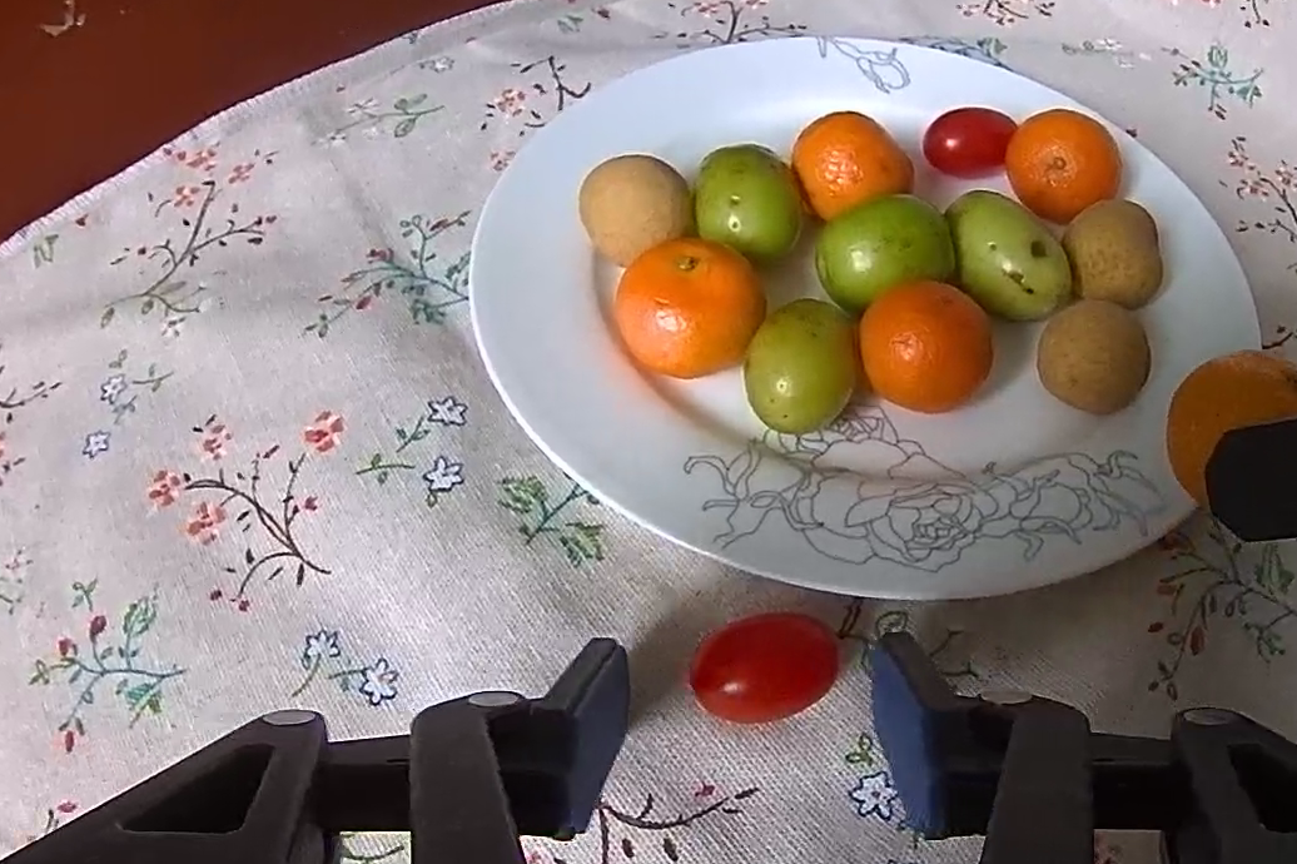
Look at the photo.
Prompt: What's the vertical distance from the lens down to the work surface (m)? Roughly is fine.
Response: 0.17 metres

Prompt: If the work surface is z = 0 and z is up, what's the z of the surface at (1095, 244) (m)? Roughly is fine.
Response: 0.02 metres

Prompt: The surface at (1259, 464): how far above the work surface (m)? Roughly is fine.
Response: 0.06 metres

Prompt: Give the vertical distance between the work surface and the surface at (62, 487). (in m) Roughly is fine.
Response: 0.00 metres

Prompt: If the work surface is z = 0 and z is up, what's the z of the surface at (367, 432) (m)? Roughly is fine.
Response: 0.00 metres

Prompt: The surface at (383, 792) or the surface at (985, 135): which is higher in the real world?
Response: The surface at (383, 792)

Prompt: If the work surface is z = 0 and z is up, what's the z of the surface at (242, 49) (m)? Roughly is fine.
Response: 0.03 metres

